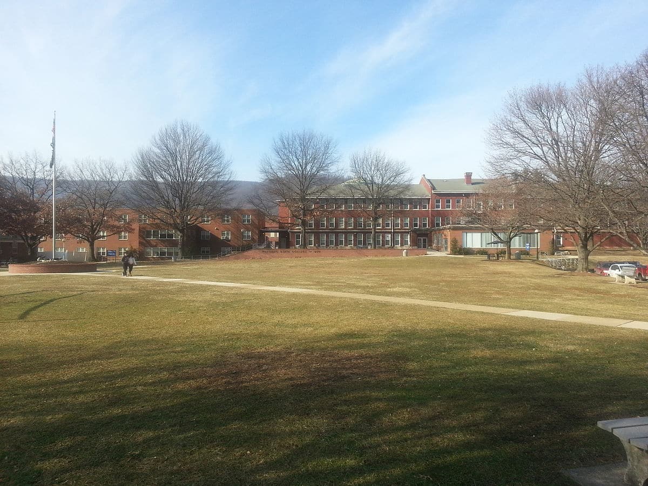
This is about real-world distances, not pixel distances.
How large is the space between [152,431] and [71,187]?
61540 mm

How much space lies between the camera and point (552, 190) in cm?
2858

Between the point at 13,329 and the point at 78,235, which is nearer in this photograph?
the point at 13,329

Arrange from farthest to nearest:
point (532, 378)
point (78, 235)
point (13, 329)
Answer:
point (78, 235) > point (13, 329) > point (532, 378)

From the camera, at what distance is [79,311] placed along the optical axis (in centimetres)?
1238

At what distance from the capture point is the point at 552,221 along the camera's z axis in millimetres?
32312

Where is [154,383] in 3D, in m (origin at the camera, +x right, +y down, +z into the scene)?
(-2.16, 1.79, 5.95)

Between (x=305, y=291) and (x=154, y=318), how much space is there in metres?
7.74

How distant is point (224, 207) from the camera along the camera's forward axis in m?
62.8

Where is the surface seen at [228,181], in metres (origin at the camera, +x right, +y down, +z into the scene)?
(-12.55, -8.07, 61.50)

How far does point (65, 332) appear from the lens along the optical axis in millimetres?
9508

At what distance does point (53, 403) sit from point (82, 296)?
11.8 meters

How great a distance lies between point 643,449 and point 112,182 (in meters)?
64.6

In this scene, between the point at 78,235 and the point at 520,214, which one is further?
the point at 78,235

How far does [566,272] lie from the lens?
34000mm

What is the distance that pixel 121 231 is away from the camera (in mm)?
59312

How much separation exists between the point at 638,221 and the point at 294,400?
20.9 m

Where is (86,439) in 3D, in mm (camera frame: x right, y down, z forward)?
(-2162, 1793, 4254)

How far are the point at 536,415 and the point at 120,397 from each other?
15.2 ft

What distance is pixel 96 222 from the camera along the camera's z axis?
182 feet

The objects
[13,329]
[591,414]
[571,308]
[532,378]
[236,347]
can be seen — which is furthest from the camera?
[571,308]

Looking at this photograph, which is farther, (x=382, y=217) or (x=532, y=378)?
(x=382, y=217)

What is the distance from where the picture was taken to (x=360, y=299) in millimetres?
15484
